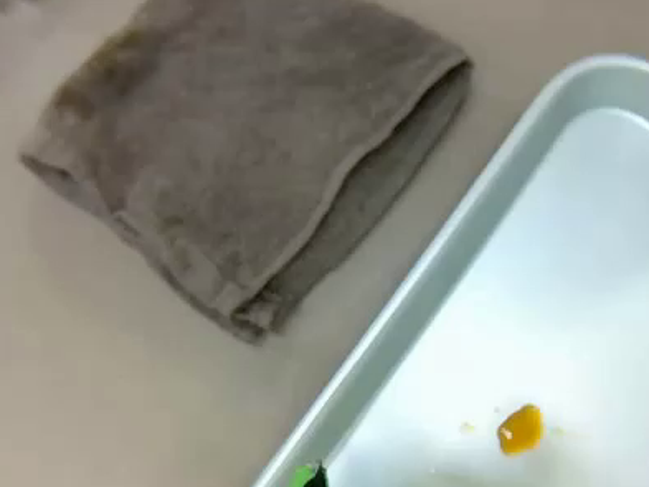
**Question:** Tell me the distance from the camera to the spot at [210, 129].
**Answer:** 0.253 m

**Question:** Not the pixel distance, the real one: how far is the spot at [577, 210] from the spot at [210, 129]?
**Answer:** 0.164 m

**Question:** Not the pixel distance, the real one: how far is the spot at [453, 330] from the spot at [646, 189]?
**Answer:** 0.114 m

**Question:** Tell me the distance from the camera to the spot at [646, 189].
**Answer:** 0.251 m

